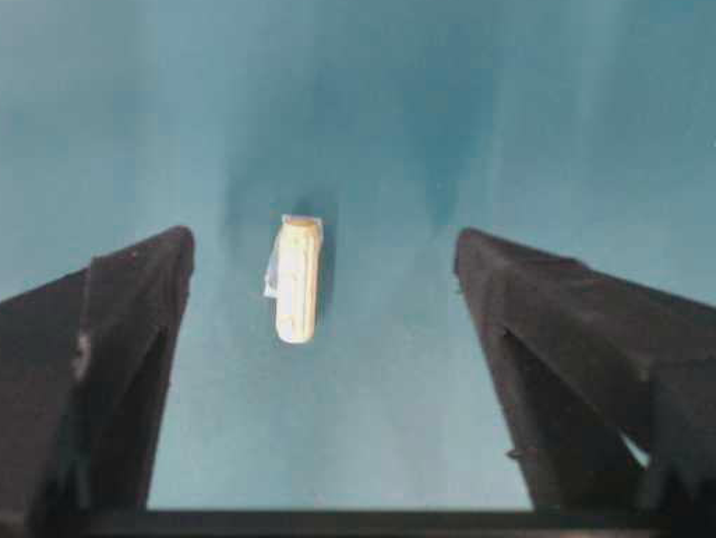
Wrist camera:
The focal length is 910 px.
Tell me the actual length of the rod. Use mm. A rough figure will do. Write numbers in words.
twenty-two millimetres
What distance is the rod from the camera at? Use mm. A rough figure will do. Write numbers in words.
one hundred fifty-three millimetres
